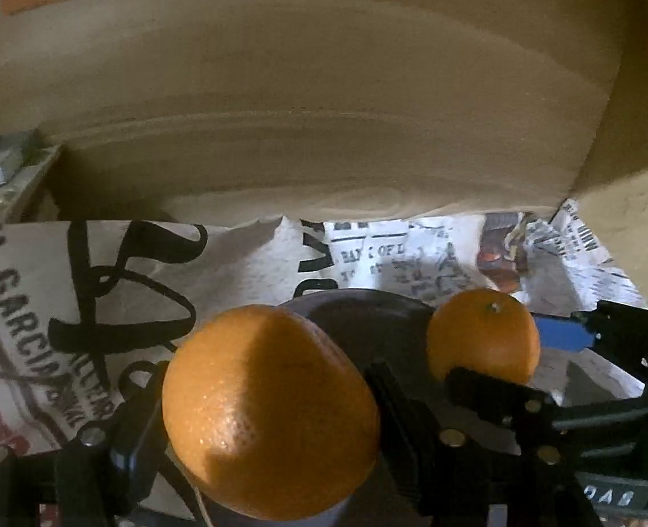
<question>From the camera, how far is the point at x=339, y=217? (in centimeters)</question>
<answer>I'd estimate 26.9 centimeters.</answer>
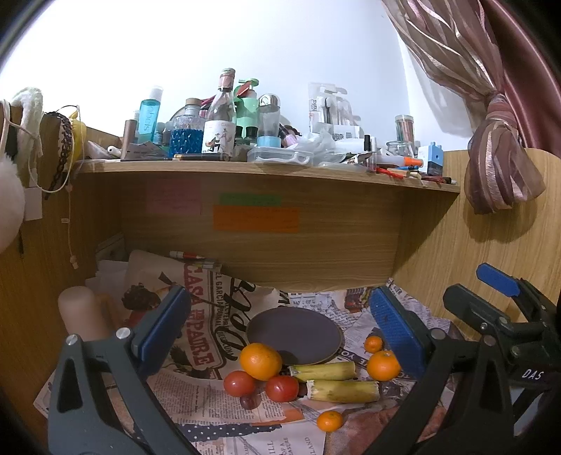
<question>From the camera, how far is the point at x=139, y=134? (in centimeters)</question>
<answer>I'd estimate 31.6 centimeters.</answer>
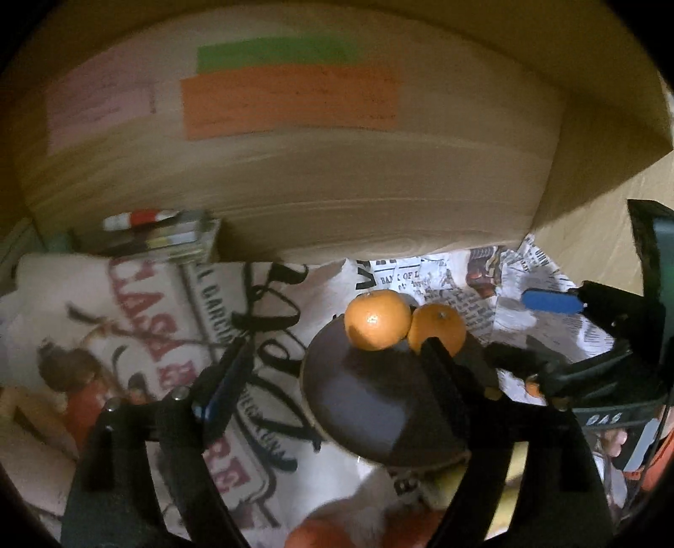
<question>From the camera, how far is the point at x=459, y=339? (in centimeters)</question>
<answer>I'd estimate 23.5 centimeters.</answer>
